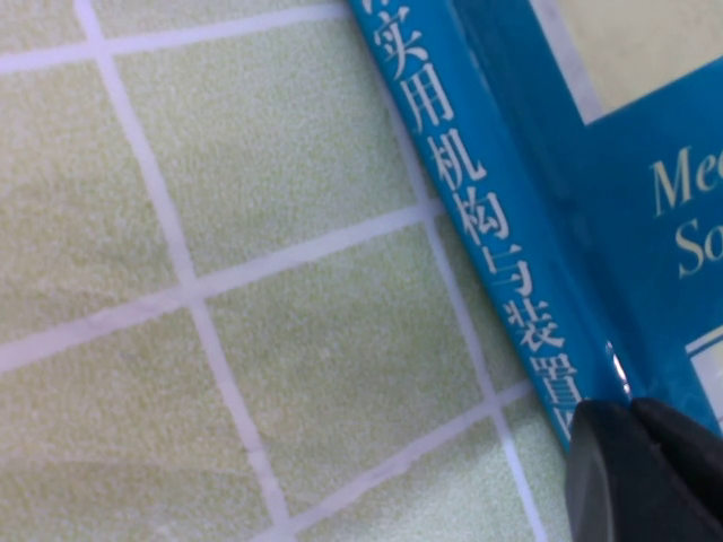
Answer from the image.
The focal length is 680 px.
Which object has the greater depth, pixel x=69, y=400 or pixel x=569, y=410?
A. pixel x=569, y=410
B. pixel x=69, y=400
A
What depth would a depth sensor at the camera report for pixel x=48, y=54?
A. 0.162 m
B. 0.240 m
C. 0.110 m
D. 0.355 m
C
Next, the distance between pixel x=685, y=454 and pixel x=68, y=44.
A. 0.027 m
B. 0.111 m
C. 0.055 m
B
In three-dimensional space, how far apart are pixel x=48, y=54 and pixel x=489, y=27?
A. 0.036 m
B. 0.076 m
B
